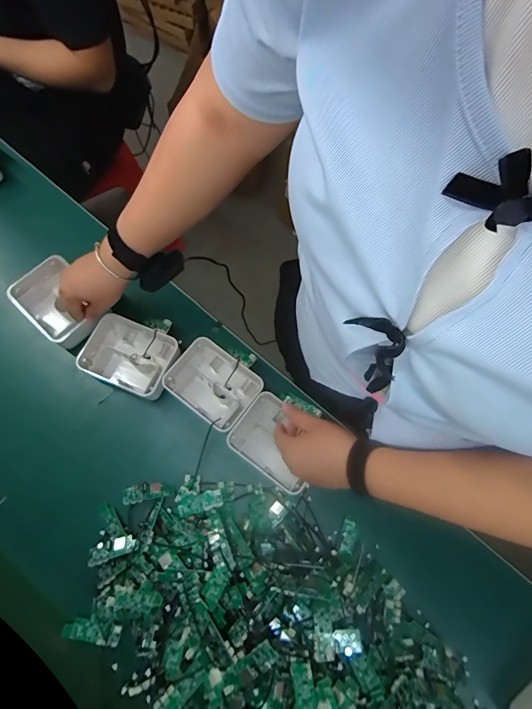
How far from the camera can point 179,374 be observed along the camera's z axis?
22.76 inches

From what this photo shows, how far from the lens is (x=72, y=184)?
0.912 metres

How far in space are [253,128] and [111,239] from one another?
0.224 metres

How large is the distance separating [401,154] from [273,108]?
178 millimetres

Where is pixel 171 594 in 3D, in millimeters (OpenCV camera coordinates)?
(-120, 305, 470)

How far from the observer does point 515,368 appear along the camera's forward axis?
187 millimetres

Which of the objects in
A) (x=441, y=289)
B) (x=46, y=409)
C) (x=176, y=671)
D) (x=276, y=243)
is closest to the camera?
(x=441, y=289)

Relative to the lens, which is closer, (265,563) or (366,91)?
(366,91)

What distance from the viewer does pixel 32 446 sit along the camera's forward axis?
0.548 metres

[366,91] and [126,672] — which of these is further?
[126,672]

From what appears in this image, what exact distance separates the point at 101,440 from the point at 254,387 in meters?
0.241

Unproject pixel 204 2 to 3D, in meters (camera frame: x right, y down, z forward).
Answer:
(-0.244, -1.395, 1.468)

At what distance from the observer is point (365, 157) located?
19.5cm

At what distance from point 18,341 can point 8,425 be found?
13.3 centimetres

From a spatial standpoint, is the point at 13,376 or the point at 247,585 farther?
the point at 13,376

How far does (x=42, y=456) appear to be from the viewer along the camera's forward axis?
0.542m

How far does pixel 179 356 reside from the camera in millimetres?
556

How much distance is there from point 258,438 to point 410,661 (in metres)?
0.336

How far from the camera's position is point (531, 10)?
0.134 metres

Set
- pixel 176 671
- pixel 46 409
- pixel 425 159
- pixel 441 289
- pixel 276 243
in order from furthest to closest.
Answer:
pixel 276 243
pixel 46 409
pixel 176 671
pixel 441 289
pixel 425 159

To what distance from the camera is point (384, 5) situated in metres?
0.167

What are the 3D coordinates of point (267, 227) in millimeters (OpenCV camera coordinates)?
(6, -463, 1346)

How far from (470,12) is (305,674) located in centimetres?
56.1
